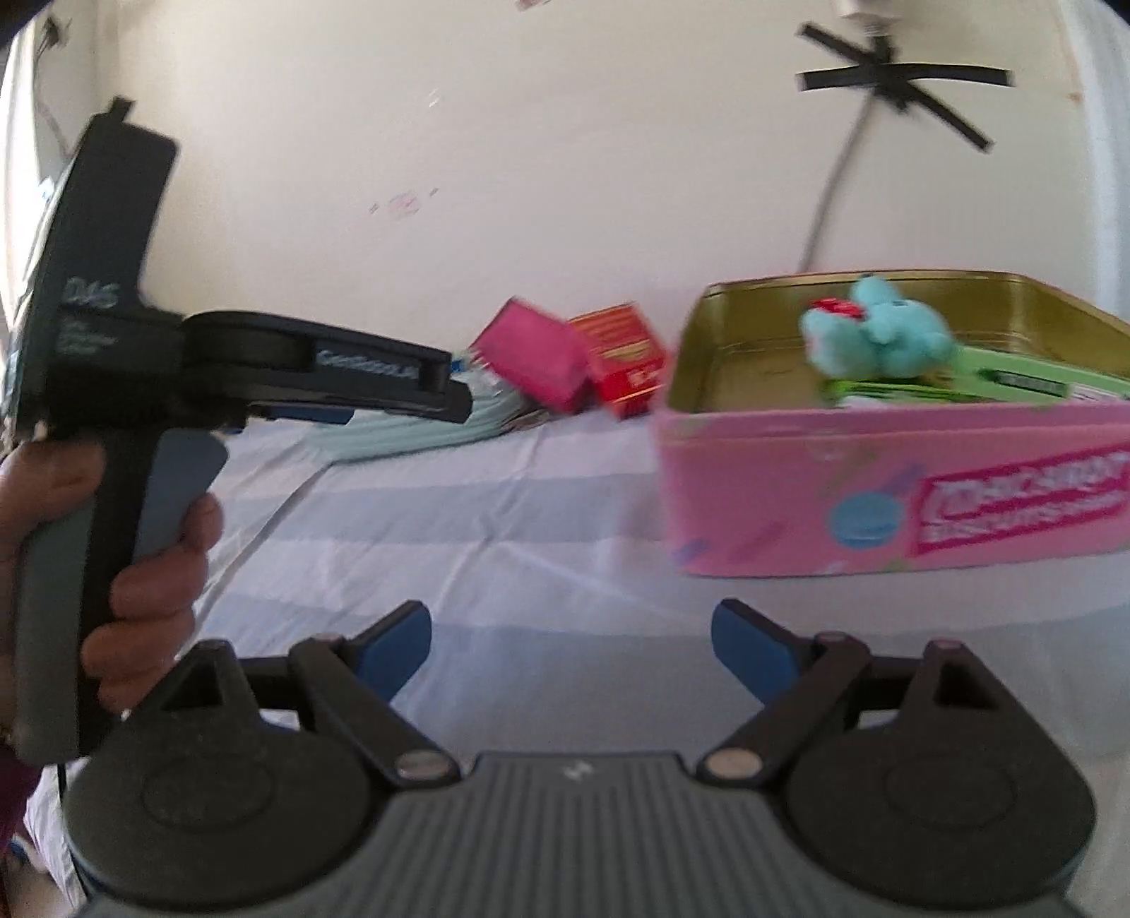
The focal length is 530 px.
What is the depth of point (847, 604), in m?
0.178
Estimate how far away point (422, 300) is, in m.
0.533
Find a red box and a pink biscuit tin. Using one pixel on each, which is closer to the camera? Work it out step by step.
Red box: at (626, 352), depth ≈ 37.2 cm
Pink biscuit tin: at (775, 482), depth ≈ 18.3 cm
Compare the depths: 18.3 < 37.2
Closer to the camera: pink biscuit tin
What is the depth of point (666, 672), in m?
0.177
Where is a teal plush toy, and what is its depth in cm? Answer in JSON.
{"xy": [876, 336], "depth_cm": 29.7}
